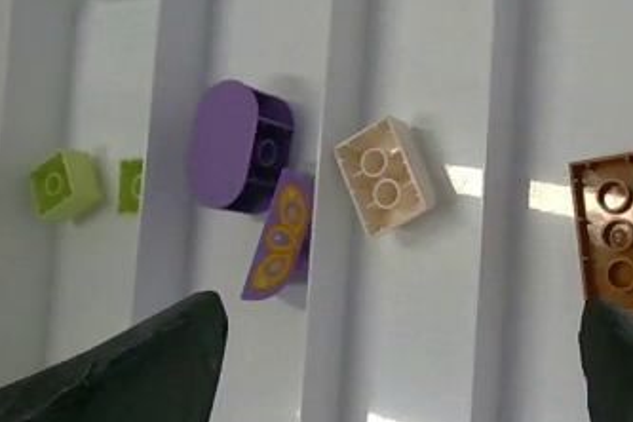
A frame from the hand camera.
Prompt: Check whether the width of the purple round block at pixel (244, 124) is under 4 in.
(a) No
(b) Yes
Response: (b)

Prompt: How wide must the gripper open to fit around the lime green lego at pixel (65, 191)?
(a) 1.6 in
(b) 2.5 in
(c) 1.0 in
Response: (a)

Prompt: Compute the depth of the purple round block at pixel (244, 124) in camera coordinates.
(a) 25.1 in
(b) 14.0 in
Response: (b)

